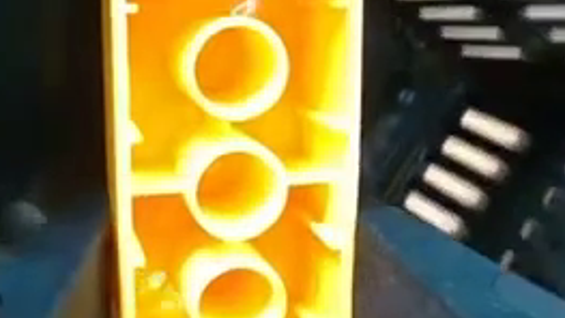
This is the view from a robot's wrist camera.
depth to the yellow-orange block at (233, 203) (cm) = 9.7
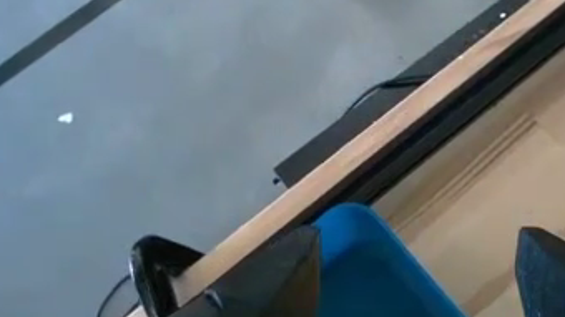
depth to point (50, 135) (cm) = 164.1
